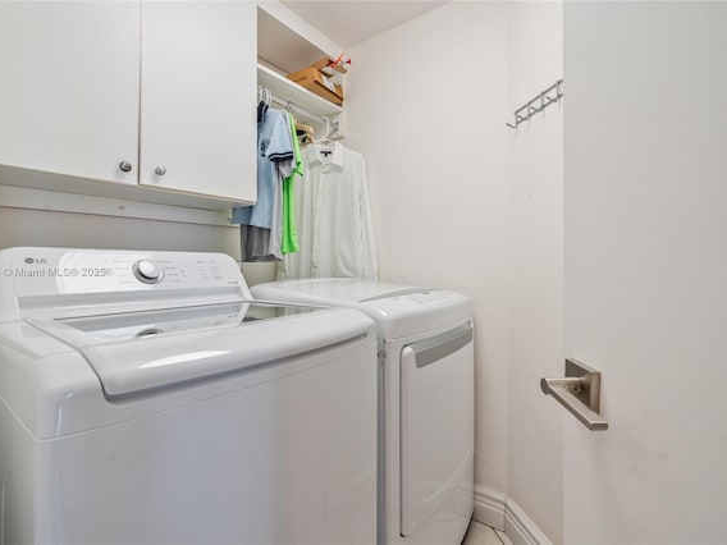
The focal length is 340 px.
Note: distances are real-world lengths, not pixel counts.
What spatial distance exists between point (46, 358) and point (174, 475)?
24 cm

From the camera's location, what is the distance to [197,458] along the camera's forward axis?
511 millimetres

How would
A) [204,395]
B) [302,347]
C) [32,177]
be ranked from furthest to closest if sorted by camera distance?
[32,177], [302,347], [204,395]

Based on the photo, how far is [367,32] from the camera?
2048mm

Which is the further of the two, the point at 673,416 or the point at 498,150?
the point at 498,150

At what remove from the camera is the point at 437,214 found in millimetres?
1835

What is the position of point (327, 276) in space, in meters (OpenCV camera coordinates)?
(-0.21, 0.03, 1.93)

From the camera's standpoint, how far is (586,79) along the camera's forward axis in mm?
558

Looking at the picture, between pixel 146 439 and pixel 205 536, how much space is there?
7.6 inches

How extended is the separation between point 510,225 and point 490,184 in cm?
23

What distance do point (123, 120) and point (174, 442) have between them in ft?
3.53

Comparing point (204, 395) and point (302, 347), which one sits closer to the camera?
point (204, 395)

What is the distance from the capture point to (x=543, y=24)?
4.37 feet

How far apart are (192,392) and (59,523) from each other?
0.65 ft

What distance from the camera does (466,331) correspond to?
4.59 feet

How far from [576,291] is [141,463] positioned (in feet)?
2.38

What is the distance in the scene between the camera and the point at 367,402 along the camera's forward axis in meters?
0.85

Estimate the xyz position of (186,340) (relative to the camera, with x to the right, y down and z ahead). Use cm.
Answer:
(-30, 12, 57)

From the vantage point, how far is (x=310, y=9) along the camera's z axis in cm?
181

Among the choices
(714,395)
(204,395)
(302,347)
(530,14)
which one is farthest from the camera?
(530,14)

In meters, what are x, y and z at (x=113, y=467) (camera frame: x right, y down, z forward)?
(-0.33, 0.26, 0.44)

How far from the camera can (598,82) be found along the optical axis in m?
0.53

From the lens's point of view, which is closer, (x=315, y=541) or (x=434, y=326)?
(x=315, y=541)
